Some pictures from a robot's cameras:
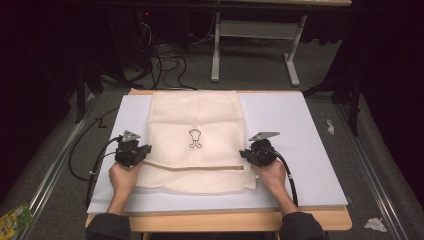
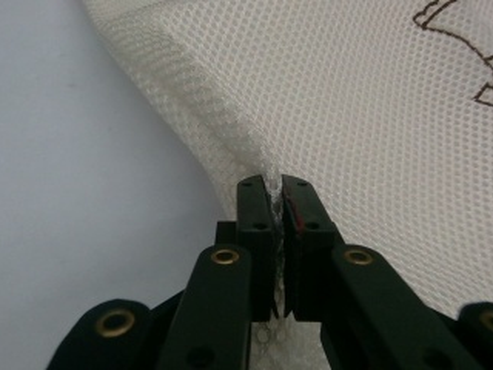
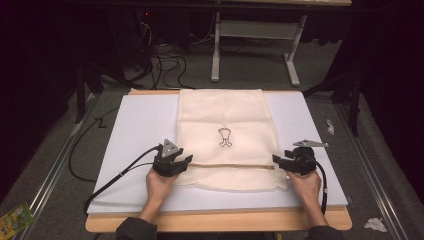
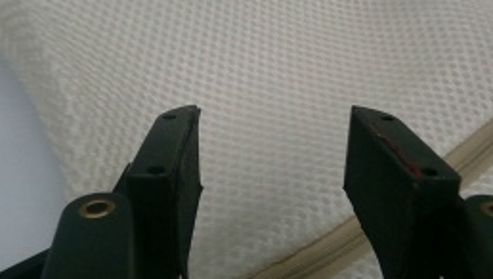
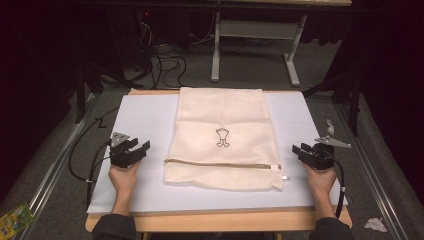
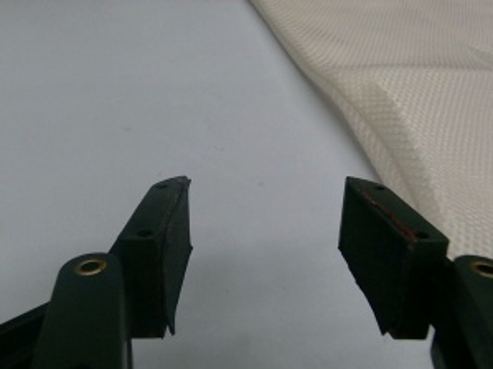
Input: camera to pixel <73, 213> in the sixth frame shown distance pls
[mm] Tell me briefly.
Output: Somewhere near 160 millimeters.
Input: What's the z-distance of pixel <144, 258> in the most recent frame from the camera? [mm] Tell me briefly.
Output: That's 72 millimeters.
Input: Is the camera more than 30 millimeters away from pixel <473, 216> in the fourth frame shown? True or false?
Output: true
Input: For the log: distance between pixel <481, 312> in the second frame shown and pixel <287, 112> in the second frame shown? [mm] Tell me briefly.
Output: Roughly 135 millimeters in a straight line.
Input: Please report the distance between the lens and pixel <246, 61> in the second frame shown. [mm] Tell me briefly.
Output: About 181 millimeters.
